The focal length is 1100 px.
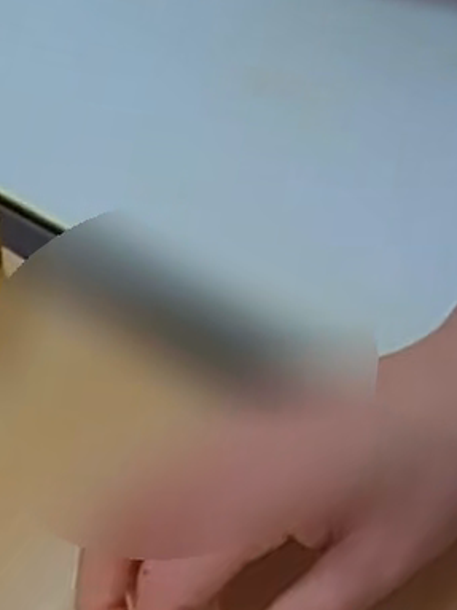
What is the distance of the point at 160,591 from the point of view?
0.298m

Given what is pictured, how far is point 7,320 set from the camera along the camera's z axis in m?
0.410

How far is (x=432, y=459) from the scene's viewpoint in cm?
30.5

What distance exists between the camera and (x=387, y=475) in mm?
302

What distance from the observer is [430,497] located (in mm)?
304

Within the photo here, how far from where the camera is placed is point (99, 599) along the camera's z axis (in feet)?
1.038
